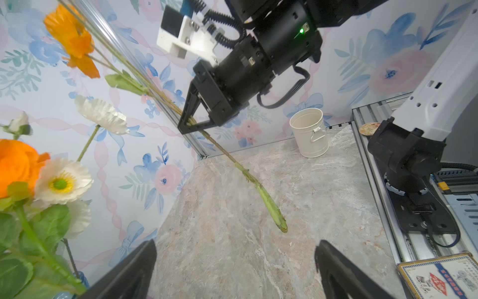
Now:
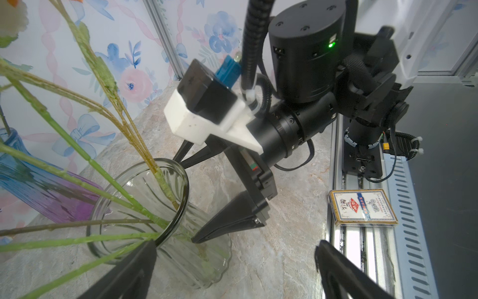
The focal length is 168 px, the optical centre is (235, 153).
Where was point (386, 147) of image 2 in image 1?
[445, 187]
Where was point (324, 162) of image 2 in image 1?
[375, 222]
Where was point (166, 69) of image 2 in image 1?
[190, 153]
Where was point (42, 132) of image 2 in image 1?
[101, 252]
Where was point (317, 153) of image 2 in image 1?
[361, 212]
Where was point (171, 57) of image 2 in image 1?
[192, 142]
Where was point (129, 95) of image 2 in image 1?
[164, 189]
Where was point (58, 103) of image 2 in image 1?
[111, 221]
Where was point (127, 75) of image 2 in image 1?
[160, 173]
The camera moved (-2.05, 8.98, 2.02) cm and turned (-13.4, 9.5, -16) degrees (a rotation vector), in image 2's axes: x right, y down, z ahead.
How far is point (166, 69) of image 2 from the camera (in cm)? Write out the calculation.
Same point in image 1: (190, 153)
Lens distortion: small, but non-square pixels can throw off triangulation
Estimated depth: about 81.0 cm
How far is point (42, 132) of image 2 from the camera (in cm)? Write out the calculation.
Same point in image 1: (101, 252)
Lens distortion: small, but non-square pixels can throw off triangulation
Estimated depth: about 47.1 cm
